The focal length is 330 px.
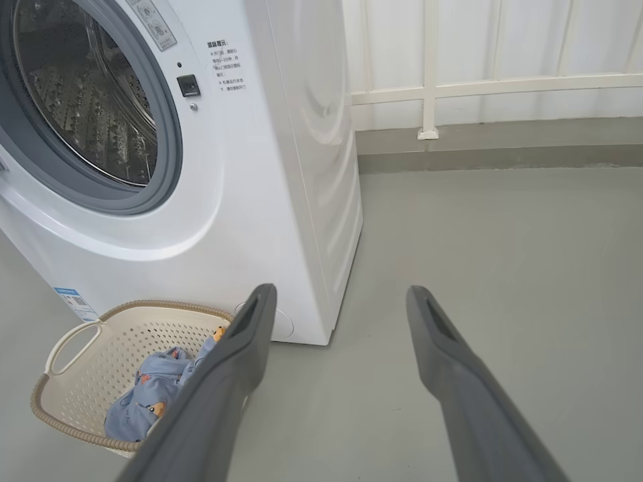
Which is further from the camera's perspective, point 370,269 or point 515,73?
point 515,73

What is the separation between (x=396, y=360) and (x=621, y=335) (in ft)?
1.215

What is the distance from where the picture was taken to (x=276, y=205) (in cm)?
42.6

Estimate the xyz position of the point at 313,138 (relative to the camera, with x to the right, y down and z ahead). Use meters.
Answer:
(-0.011, -0.147, 0.481)

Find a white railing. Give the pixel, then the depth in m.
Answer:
(539, 83), 0.961 m

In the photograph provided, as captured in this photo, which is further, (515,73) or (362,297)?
(515,73)

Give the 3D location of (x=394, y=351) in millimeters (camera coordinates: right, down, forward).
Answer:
(128, 192, 579)

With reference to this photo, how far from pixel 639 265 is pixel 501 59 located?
0.712 meters

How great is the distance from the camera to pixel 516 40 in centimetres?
95.1

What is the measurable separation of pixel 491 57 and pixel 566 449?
1041 millimetres

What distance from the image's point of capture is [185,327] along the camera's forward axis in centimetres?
59.8

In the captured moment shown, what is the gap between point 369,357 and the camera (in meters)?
0.579

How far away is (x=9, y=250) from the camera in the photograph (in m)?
1.155

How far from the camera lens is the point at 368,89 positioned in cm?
113.2

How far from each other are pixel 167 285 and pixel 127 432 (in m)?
0.231

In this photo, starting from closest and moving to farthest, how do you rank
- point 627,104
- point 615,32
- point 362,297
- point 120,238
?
point 120,238 < point 362,297 < point 615,32 < point 627,104

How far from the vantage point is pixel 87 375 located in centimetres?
54.9

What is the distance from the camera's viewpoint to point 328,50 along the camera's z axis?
53.0cm
